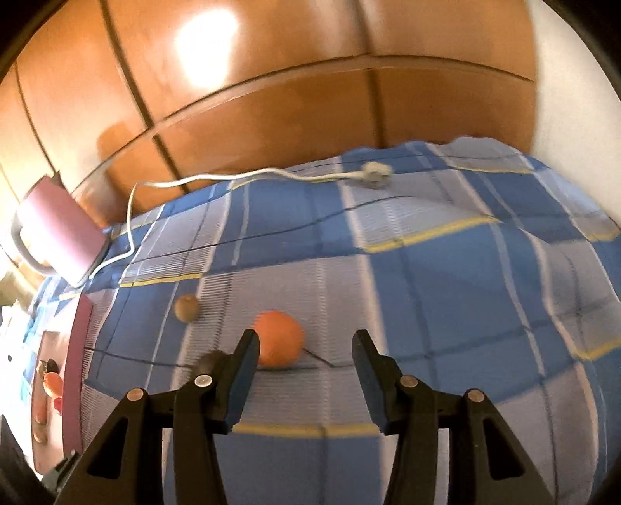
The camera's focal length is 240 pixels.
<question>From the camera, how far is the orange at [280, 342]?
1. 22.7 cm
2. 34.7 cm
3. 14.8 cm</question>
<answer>3.</answer>
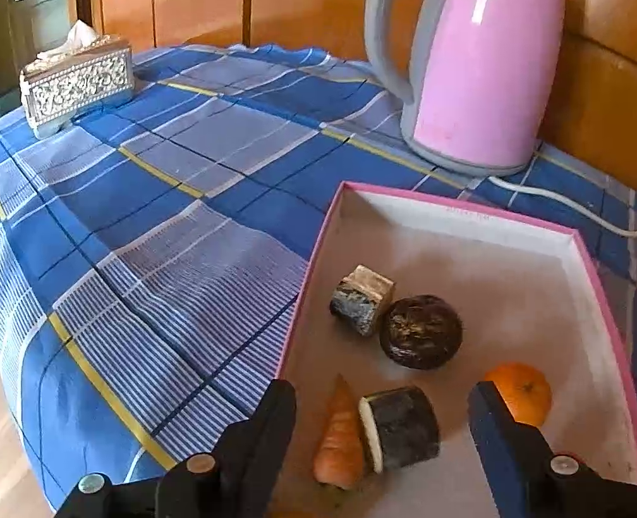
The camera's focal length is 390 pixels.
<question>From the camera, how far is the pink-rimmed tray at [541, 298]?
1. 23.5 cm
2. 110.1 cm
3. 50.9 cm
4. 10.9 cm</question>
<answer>1.</answer>
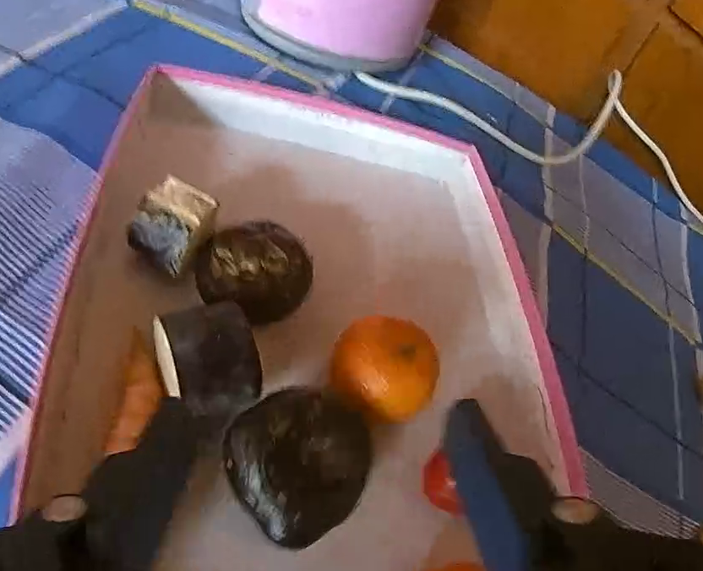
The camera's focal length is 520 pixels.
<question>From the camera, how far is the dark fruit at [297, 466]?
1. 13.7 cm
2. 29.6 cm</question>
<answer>1.</answer>
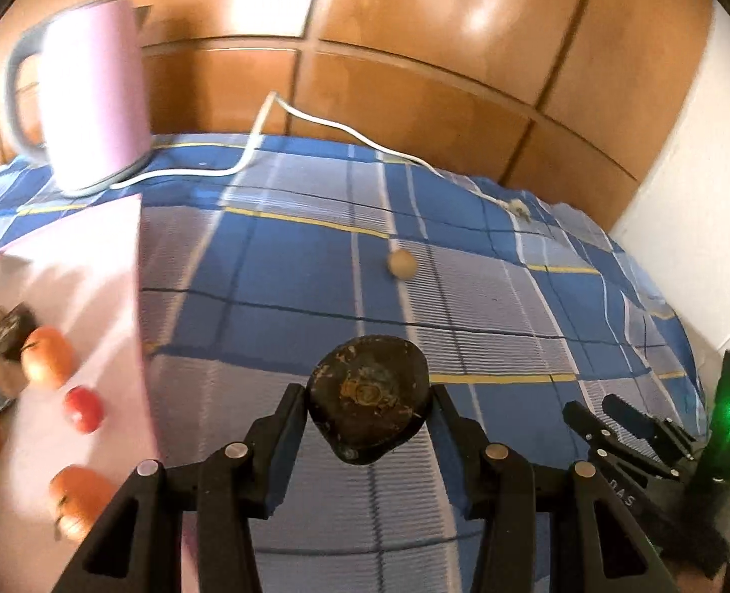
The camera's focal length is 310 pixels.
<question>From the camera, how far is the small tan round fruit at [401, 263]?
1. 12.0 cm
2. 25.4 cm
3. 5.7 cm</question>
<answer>2.</answer>
